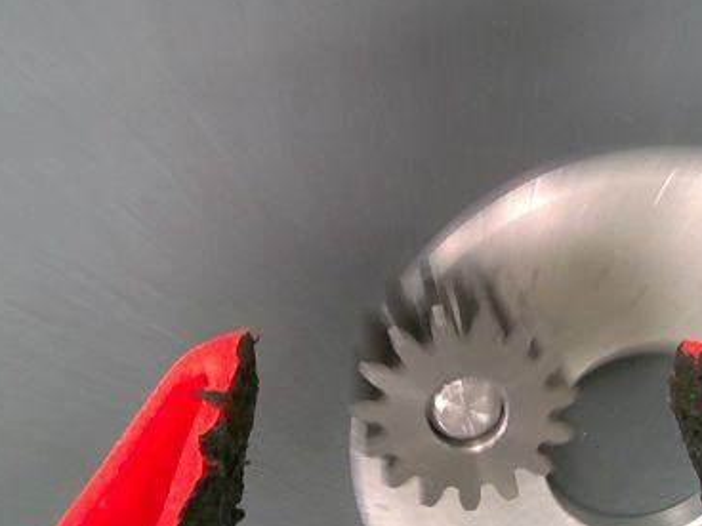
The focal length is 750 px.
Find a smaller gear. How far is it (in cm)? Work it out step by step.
Pixel: (472, 397)
Opposite edges: (385, 480), (531, 334)
Apparent size = √((531 − 385)² + (480 − 334)²) = 206 px
Real size ≈ 4.4 cm
Distance = focal length × real size / apparent size = 750 × 4.4 / 206 = 16.0 cm
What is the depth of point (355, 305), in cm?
17.6
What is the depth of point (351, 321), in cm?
17.7
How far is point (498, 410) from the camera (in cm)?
15.4
